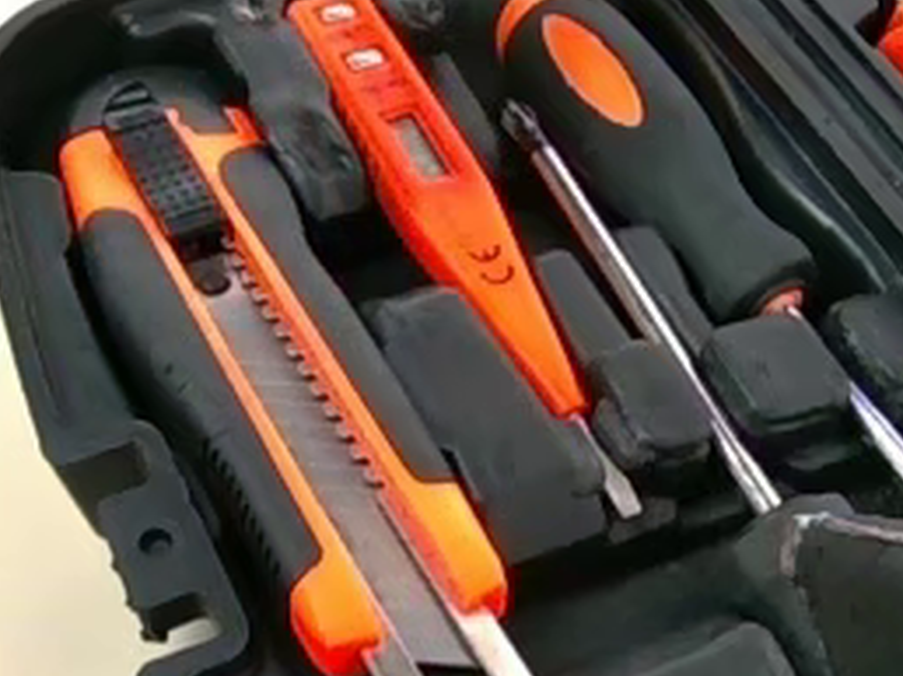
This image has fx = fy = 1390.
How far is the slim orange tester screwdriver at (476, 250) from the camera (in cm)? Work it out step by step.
Actual size ≈ 1.6 cm
Endpoints: (431, 273), (515, 231)
Size in the image = √((515 - 431)² + (273 - 231)²) = 94 px
Depth = focal length × actual size / size in the image = 1390 × 1.6 / 94 = 23.7 cm
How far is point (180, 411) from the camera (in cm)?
21.3
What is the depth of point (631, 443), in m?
0.21
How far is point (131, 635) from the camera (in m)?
0.22
